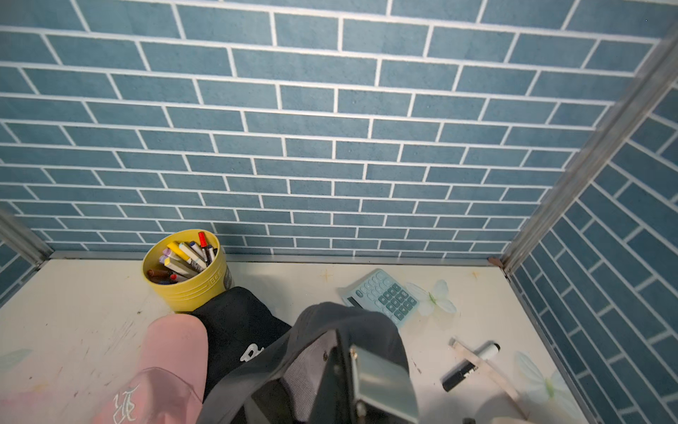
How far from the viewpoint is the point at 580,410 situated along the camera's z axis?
43.3 cm

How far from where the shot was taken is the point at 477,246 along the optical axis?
25.19 inches

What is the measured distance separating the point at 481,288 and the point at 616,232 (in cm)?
26.5

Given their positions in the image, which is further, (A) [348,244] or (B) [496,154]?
(A) [348,244]

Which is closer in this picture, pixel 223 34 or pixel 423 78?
pixel 223 34

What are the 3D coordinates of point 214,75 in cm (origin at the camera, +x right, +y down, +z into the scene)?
(-20.0, -21.1, 37.2)

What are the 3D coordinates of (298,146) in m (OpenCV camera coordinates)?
(-0.083, -0.129, 0.452)

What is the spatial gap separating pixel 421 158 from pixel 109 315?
0.712 m

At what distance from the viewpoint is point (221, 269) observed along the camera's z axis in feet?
1.433

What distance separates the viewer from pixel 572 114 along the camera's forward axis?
0.411 metres

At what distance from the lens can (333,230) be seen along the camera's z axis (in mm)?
593

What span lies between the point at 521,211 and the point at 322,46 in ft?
1.785

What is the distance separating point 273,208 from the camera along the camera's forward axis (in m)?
0.544

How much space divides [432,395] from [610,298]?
381mm

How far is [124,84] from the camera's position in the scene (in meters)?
0.377

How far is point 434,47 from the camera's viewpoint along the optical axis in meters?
0.359

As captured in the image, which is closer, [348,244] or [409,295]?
[409,295]

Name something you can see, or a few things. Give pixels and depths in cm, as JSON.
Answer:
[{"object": "black cap", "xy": [238, 322], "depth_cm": 39.9}, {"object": "marker", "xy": [470, 366], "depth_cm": 46.4}, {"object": "pink cap", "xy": [172, 352], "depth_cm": 36.1}, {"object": "calculator", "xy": [383, 297], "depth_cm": 53.8}]
